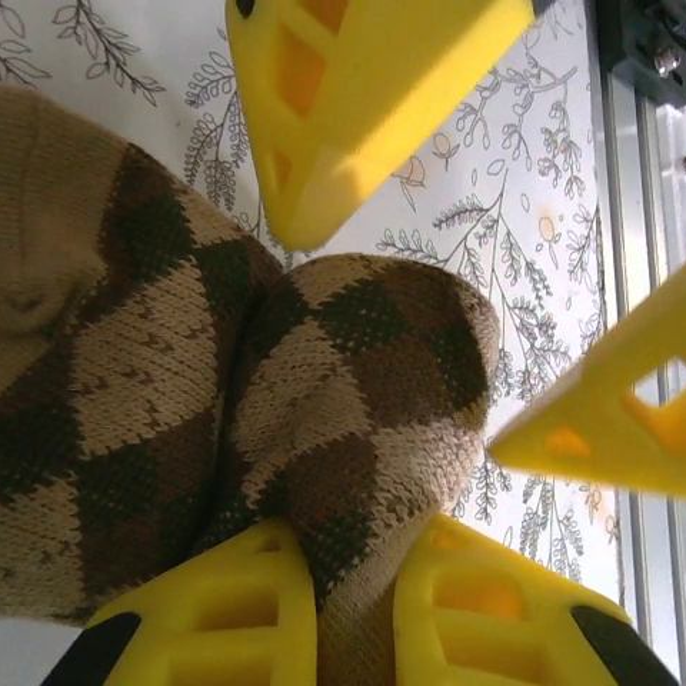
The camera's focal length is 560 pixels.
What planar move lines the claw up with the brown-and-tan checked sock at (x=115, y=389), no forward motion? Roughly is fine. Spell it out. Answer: Left by four centimetres, up by three centimetres
